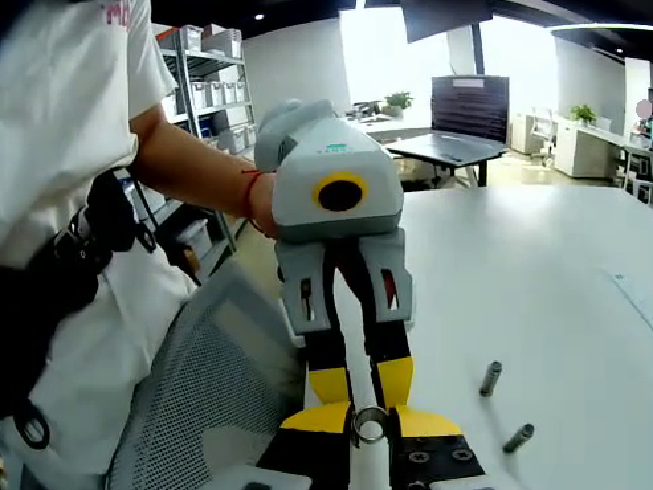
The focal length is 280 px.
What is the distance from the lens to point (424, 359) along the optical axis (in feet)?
1.036

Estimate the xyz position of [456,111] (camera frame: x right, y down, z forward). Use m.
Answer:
(0.437, -0.485, 0.839)

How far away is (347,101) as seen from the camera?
365.1 cm

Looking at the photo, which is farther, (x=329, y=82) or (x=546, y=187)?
(x=329, y=82)

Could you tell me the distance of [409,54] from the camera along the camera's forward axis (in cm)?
323.2

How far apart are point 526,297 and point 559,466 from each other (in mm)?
274

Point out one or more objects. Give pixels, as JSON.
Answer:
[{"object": "spring", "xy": [367, 425]}]

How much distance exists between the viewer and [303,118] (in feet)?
0.505

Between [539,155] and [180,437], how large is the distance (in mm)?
4749

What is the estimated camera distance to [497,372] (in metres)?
0.222

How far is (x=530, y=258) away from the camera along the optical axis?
16.92 inches

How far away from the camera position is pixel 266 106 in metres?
3.713

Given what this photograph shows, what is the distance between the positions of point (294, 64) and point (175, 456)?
14.016 feet

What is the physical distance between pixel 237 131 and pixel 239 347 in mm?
2995

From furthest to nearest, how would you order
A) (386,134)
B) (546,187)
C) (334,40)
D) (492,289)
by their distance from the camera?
(334,40), (386,134), (546,187), (492,289)

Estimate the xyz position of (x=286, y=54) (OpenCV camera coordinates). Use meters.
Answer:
(-0.658, -2.724, 3.342)

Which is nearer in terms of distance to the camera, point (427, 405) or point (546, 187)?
point (427, 405)

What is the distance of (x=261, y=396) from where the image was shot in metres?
0.295
